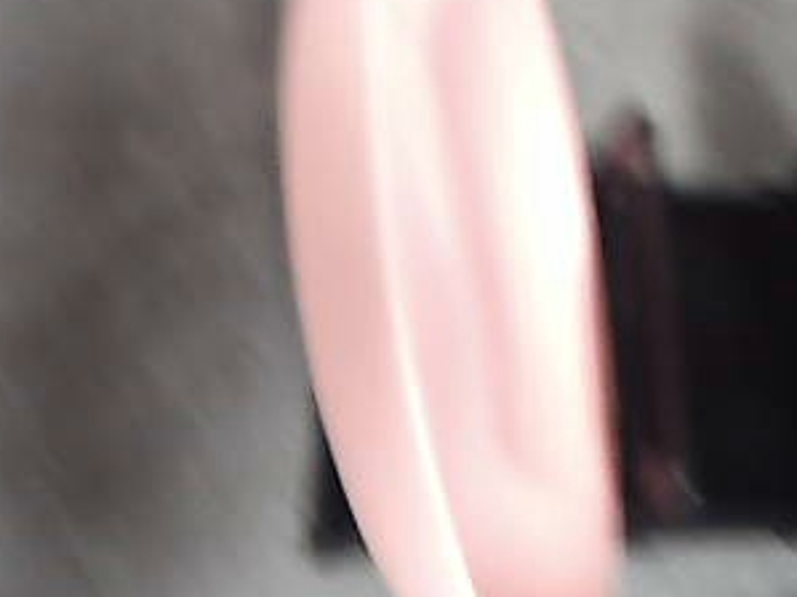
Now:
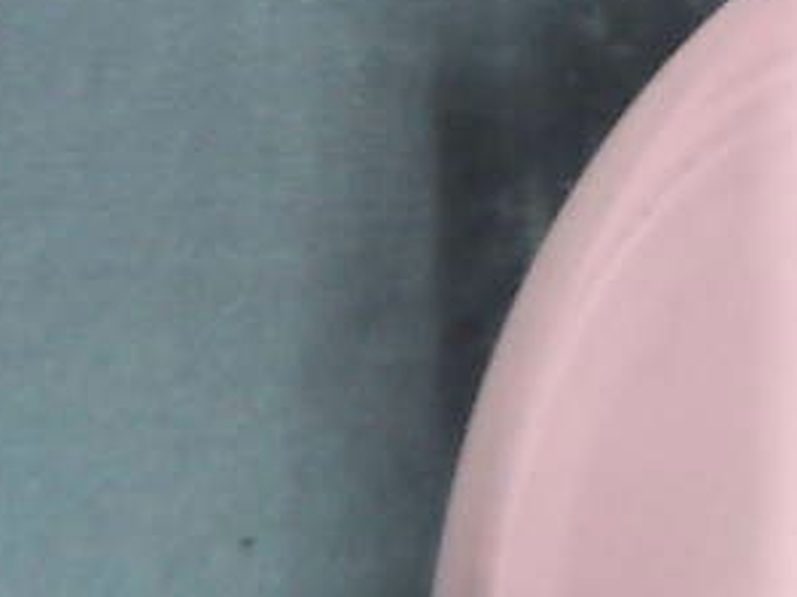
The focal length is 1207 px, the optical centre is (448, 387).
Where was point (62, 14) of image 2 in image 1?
out of view
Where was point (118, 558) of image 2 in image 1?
out of view
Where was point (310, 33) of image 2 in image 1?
out of view
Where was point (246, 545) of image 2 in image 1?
out of view
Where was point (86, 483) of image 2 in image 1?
out of view
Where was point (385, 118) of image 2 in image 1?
out of view
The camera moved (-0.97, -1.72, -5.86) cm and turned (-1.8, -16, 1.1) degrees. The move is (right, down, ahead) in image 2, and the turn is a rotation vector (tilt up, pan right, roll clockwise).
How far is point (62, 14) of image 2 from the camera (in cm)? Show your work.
Same point in image 1: out of view, so can't triangulate
Estimated depth ≈ 43.6 cm
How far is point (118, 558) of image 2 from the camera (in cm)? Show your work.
Same point in image 1: out of view, so can't triangulate
Estimated depth ≈ 40.0 cm
